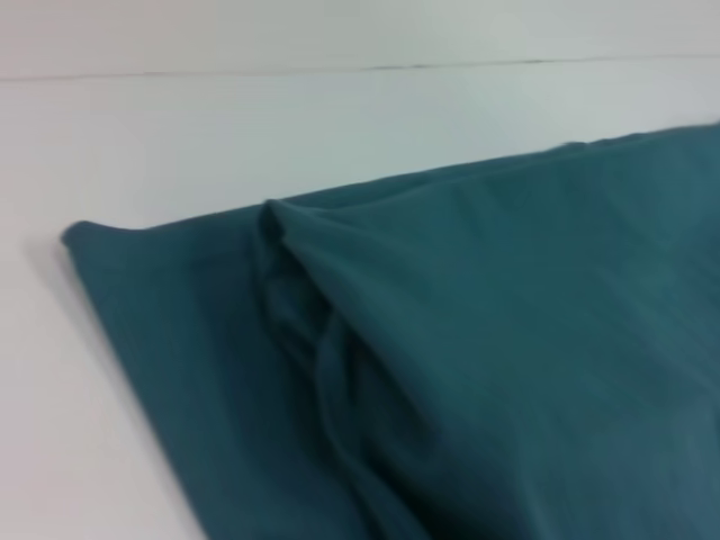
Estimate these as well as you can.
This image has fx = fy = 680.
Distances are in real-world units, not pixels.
Length of the straight line joining the spot at (x=83, y=410) and the spot at (x=322, y=331)? A rough figure will do.
Answer:
3 inches.
Tell me the distance from the viewpoint to the spot at (x=83, y=410). A rough figure will do.
Answer:
9 inches.
Give the depth of the spot at (x=308, y=460) relative to the camera. A rough figure will do.
Answer:
9 inches.
